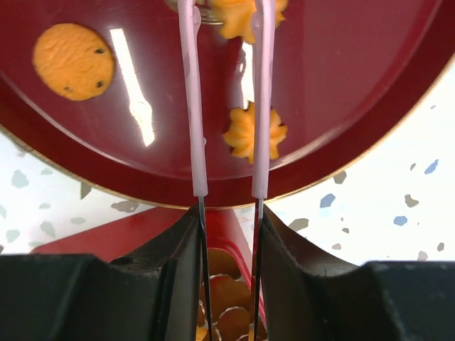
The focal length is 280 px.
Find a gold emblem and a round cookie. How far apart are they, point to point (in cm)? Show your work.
Gold emblem: pixel (209, 19), depth ≈ 16.0 cm
Round cookie: pixel (73, 60), depth ≈ 15.7 cm
Gap in the image plane ≈ 8.1 cm
Depth gap = 16.0 - 15.7 = 0.3 cm
Total distance = √(gap in the image plane² + depth gap²) = √(8.1² + 0.3²) = 8.1 cm
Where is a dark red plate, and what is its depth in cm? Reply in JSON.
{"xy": [356, 62], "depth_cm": 18.1}
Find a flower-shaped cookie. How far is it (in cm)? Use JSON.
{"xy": [239, 136], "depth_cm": 18.9}
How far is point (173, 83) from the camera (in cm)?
17.6
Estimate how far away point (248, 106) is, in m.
0.19
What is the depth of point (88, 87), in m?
0.17
